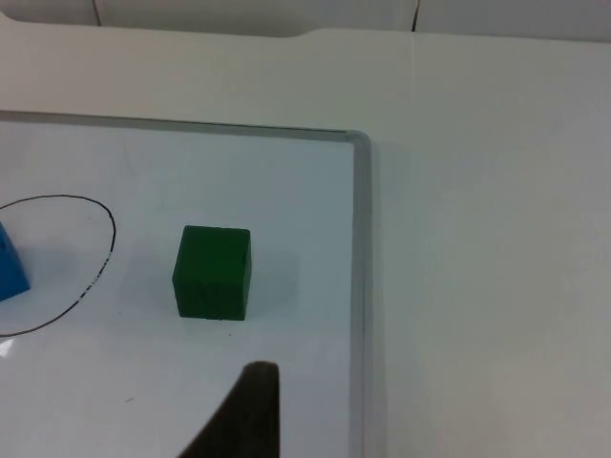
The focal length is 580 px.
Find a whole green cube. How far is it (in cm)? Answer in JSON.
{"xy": [213, 272], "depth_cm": 39.7}
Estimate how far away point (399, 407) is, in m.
0.394
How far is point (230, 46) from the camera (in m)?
0.686
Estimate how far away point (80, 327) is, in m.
0.428
